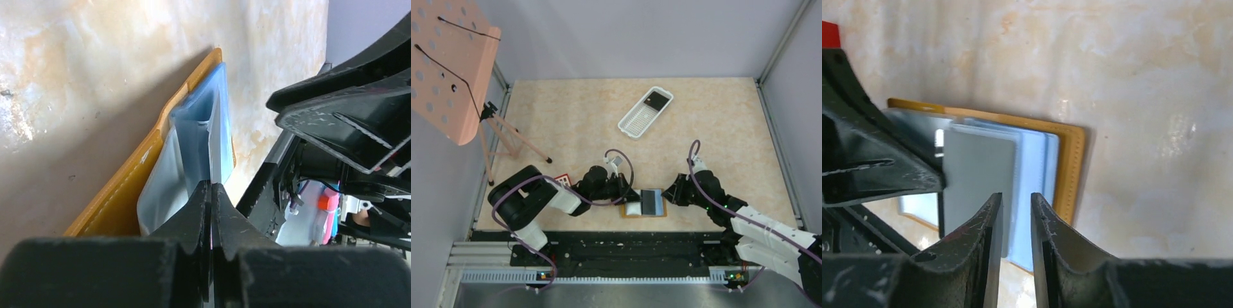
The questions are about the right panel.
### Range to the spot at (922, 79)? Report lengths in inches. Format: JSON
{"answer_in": 10.4}

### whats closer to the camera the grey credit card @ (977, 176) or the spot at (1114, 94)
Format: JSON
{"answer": "spot at (1114, 94)"}

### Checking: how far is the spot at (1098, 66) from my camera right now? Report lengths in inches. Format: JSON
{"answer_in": 6.6}

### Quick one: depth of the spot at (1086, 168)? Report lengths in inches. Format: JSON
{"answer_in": 6.9}

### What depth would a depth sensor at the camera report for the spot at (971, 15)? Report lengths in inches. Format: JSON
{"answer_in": 8.8}

